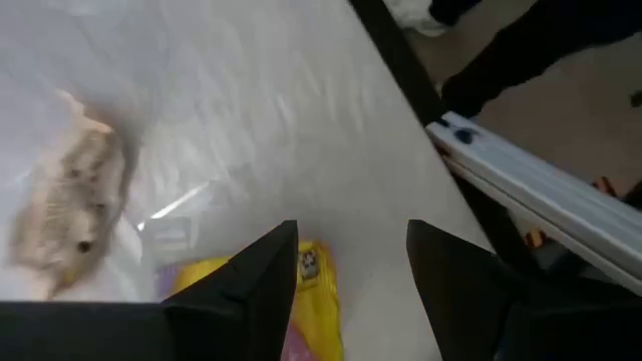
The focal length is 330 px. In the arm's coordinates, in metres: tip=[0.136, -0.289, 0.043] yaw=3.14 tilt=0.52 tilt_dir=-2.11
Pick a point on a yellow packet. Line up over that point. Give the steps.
Yellow packet: pixel (313, 294)
Where the gripper would land: (319, 233)
Offset right in the image ≈ -0.005 m
Offset up in the image ≈ -0.026 m
Image right, in the arm's axes = (cos(yaw), sin(yaw)) = (cos(3.14), sin(3.14)) = (-1.000, 0.002)
Image up, in the arm's axes = (-sin(yaw), cos(yaw)) = (-0.002, -1.000)
Move = offset right × image right + offset up × image up = -0.005 × (-1.000, 0.002) + (-0.026) × (-0.002, -1.000) = (0.005, 0.026) m
New position = tip + move = (0.136, -0.289) + (0.005, 0.026) = (0.141, -0.263) m
Distance to move = √(0.005² + 0.026²) = 0.026 m
Lined up to begin with (within 0.02 m)? 0.026 ≥ 0.02, so no
